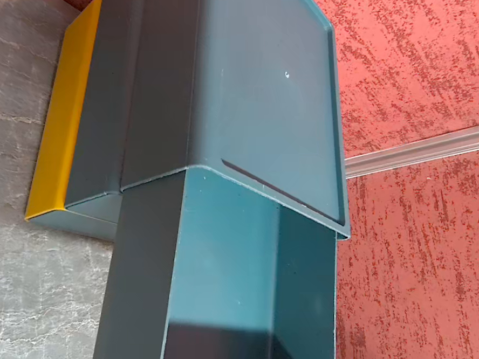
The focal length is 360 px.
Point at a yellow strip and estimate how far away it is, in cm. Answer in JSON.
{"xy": [46, 199], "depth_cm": 30.0}
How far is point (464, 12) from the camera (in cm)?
42.1
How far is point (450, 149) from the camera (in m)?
0.70
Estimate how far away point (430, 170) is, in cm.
73.0
